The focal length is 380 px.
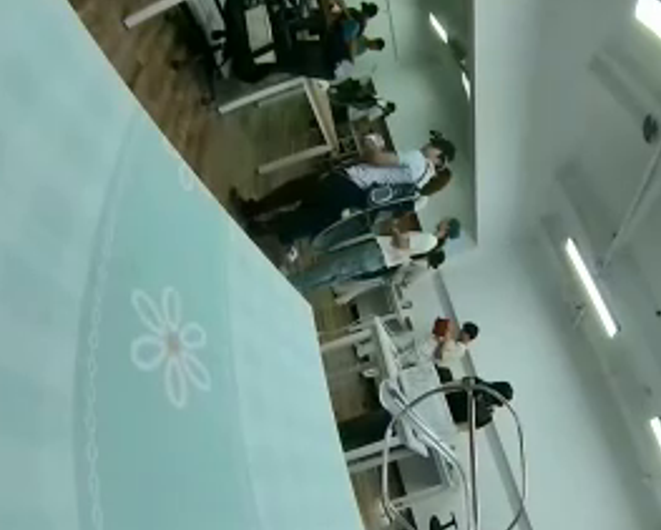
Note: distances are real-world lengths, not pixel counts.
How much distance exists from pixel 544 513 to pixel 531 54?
15.141ft

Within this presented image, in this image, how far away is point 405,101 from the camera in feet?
18.303

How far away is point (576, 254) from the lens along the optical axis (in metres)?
3.450

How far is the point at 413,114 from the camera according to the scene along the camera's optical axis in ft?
17.743

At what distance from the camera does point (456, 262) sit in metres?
4.895

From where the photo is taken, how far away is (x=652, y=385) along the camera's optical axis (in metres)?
2.782

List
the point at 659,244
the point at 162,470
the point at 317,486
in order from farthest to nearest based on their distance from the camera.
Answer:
1. the point at 659,244
2. the point at 317,486
3. the point at 162,470

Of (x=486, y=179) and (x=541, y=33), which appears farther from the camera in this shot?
(x=486, y=179)

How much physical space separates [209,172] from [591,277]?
343.9 cm

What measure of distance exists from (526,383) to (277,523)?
4052 mm

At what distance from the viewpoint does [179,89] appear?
2427 millimetres

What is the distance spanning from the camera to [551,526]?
2.743m

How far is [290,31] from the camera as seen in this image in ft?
8.813

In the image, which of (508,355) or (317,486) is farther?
(508,355)

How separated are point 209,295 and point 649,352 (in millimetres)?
4084

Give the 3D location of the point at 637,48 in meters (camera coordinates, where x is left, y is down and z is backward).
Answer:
(-2.430, -2.148, -2.576)

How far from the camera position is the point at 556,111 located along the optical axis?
3590mm

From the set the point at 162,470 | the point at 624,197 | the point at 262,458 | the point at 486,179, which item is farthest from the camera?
the point at 486,179

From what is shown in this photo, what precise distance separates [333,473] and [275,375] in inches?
9.63

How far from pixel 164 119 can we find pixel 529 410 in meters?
4.041

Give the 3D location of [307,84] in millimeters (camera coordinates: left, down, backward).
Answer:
(221, -1336, -2955)

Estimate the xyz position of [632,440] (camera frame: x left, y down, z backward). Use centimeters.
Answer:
(-314.4, 181.8, -286.9)
